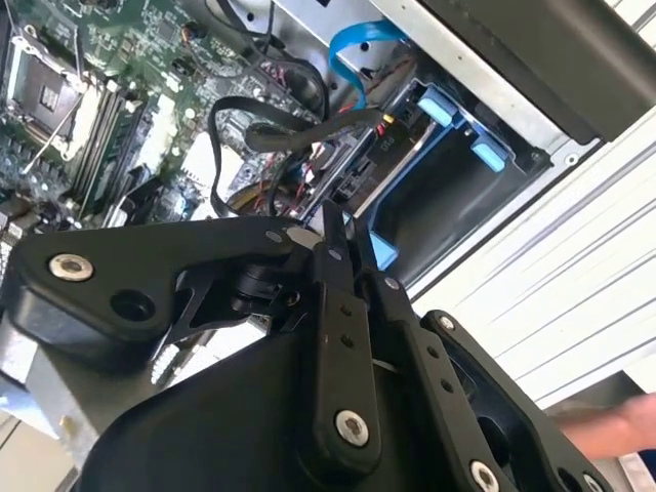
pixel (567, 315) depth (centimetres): 38.4
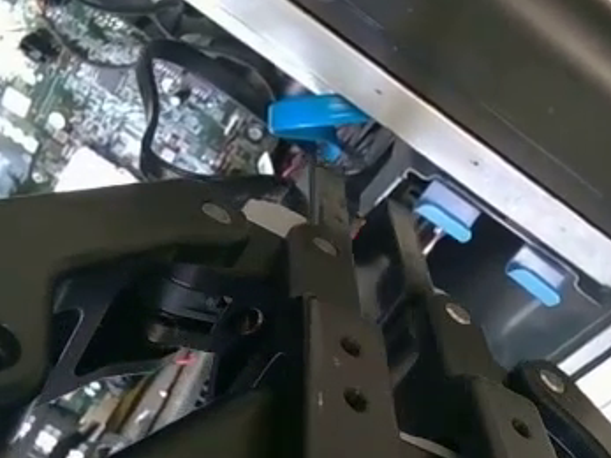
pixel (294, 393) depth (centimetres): 8.6
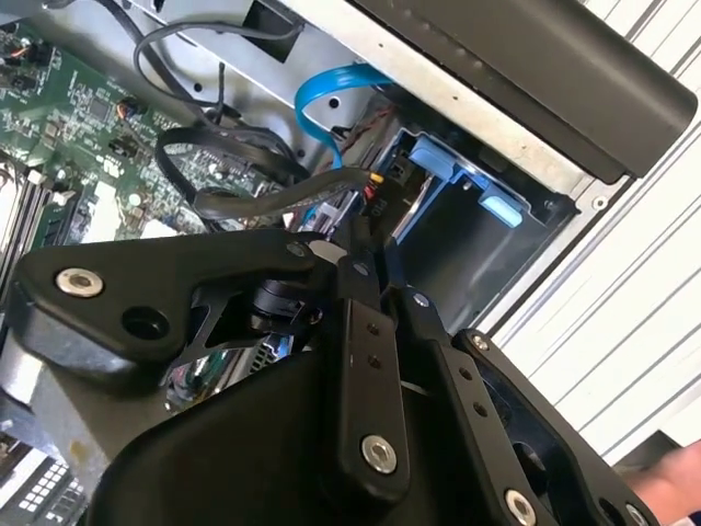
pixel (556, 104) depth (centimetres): 13.5
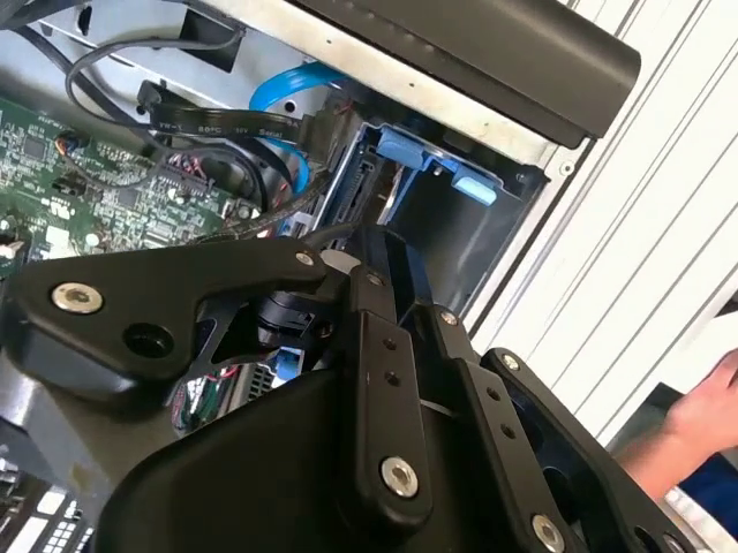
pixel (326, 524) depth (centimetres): 6.2
